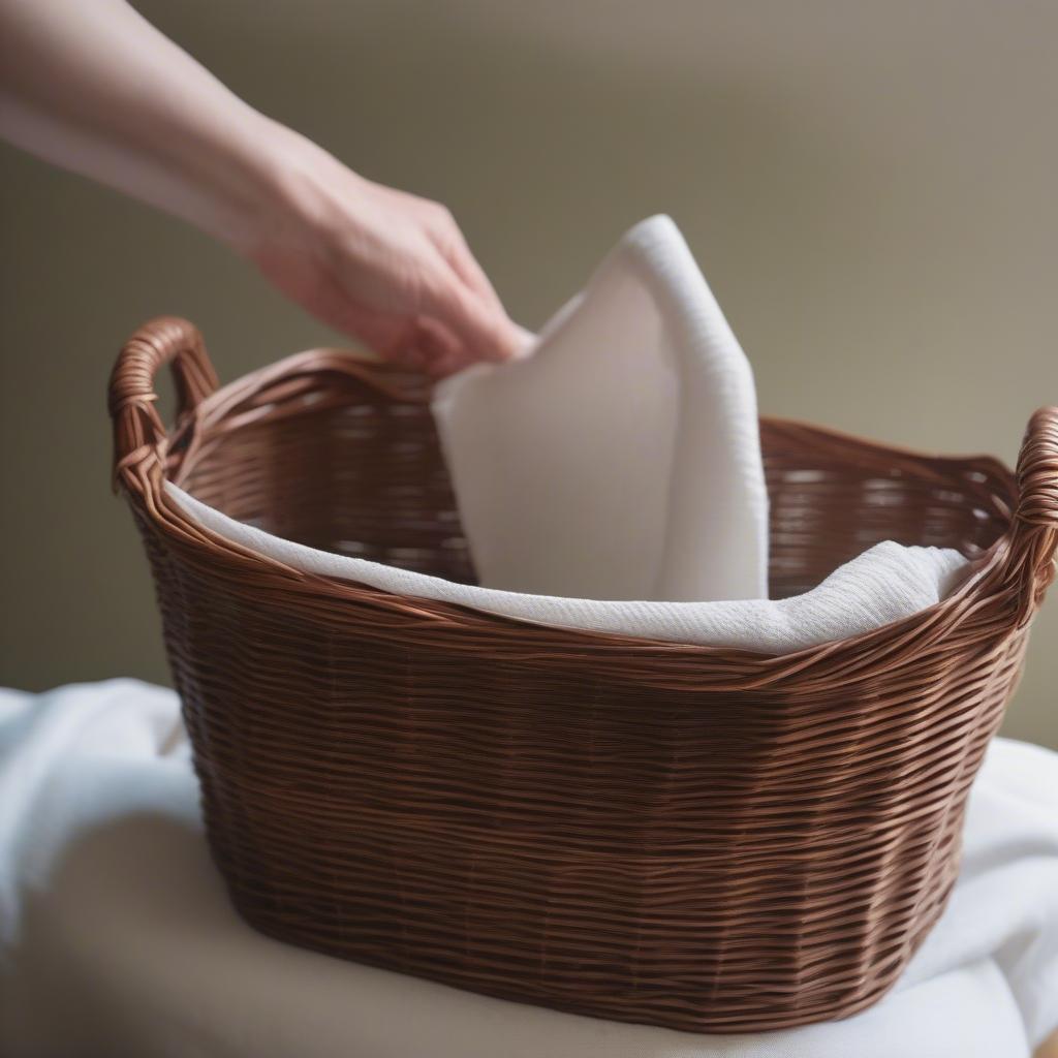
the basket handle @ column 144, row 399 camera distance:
83 centimeters.
